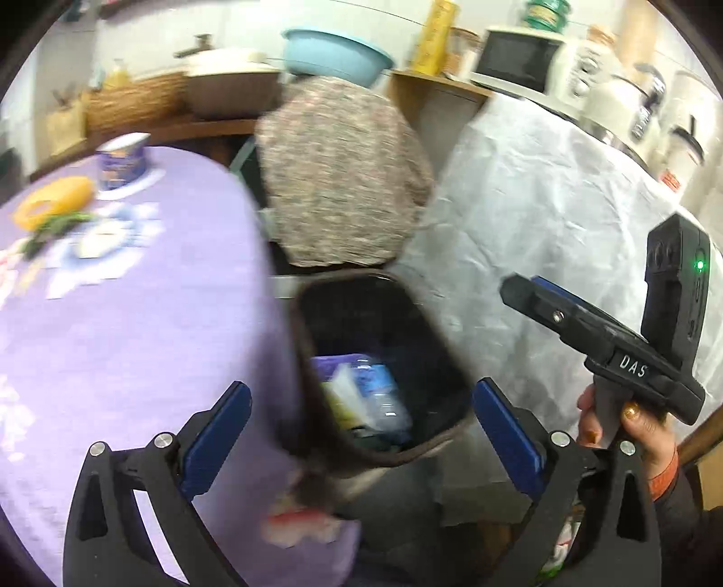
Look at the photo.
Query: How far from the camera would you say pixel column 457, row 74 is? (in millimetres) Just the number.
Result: 642
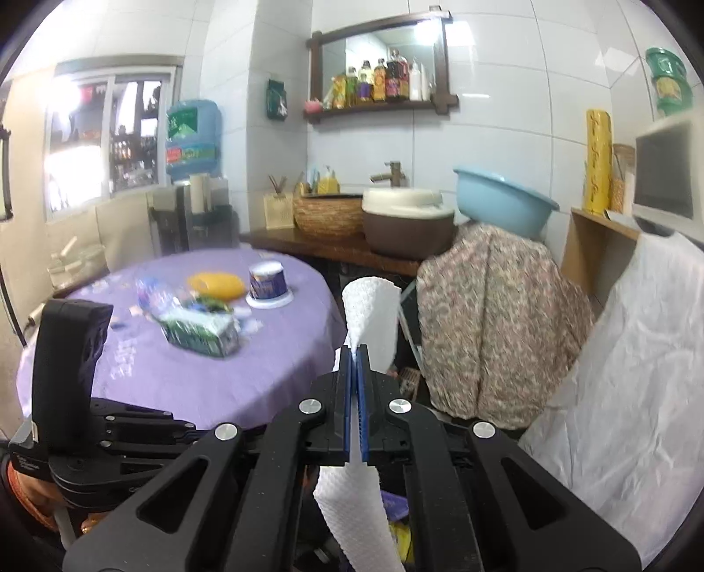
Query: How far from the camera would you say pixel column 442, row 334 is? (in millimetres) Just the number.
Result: 704
